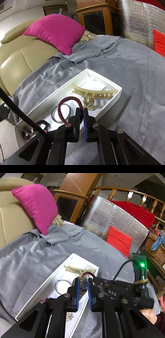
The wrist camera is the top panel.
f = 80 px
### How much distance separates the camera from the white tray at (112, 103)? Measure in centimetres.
17.5 centimetres

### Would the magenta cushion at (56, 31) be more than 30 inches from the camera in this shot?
no

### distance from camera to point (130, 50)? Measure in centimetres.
40.5 centimetres

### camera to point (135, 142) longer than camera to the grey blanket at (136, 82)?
no

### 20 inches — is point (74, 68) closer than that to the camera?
yes

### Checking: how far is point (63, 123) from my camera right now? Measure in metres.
0.183 metres

